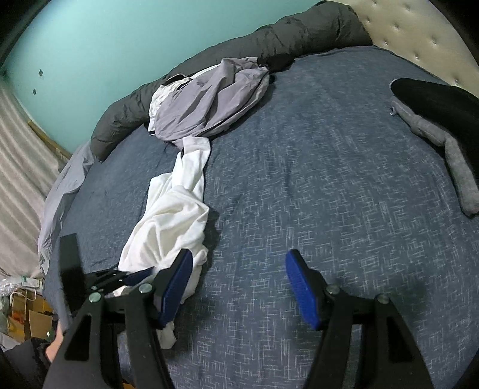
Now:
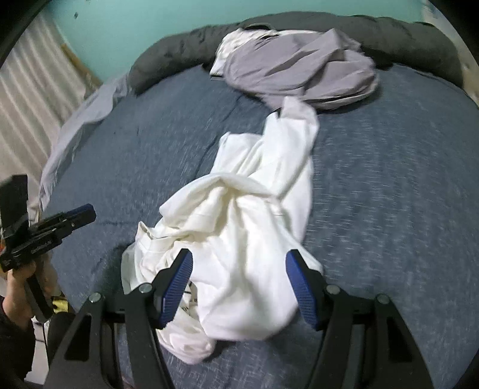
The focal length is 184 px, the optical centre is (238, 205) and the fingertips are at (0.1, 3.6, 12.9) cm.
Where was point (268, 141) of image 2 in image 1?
[175, 175]
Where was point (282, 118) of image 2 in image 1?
[185, 154]
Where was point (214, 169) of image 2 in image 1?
[147, 205]
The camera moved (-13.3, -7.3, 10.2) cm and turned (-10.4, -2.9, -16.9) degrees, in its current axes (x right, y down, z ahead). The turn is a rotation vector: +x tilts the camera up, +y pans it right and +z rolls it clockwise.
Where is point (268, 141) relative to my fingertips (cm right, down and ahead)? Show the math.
In image 1: (175, 175)
Lens distortion: too large to triangulate
Depth ≈ 27.4 cm
Right of the camera ≈ 4.6 cm
Down from the camera ≈ -10.0 cm
From the fingertips = (right, down, depth) − fingertips = (4.6, -10.0, 27.4) − (0.1, 3.6, 12.9) = (4.5, -13.6, 14.5) cm
Between the fingers? no
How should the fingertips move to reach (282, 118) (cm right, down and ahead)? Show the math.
In image 1: (185, 154)
Lens distortion: too large to triangulate
Depth ≈ 28.7 cm
Right of the camera ≈ 7.6 cm
Down from the camera ≈ -15.0 cm
From the fingertips = (right, down, depth) − fingertips = (7.6, -15.0, 28.7) − (0.1, 3.6, 12.9) = (7.5, -18.6, 15.8) cm
Between the fingers? no
